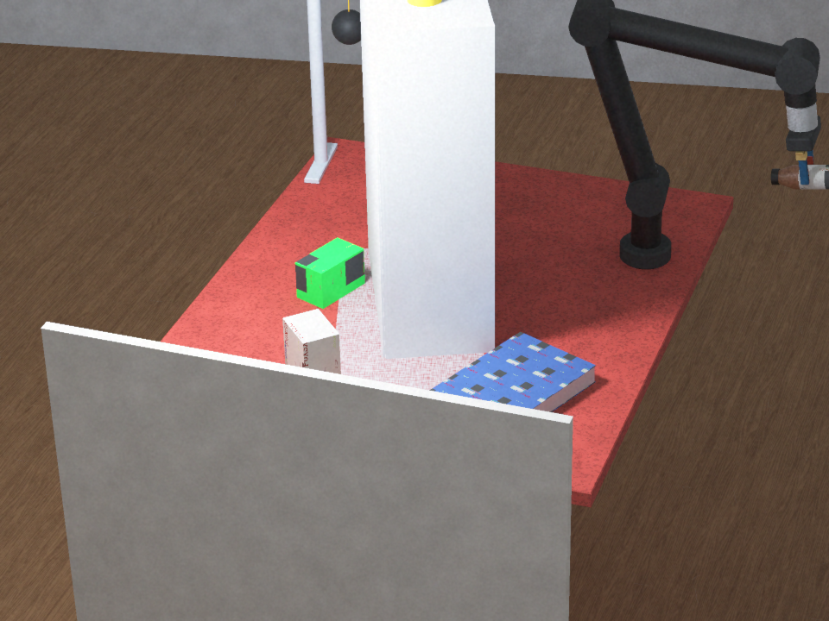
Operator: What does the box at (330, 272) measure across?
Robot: 0.10 m
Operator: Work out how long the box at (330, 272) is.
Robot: 0.14 m
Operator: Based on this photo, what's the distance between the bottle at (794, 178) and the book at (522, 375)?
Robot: 0.66 m
